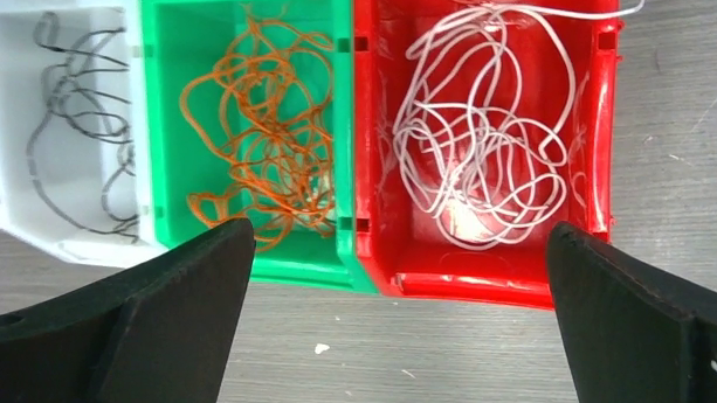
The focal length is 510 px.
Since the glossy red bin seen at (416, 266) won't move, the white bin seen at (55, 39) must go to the right in the image to meet it.
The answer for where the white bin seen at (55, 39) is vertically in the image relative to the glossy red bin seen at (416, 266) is up.
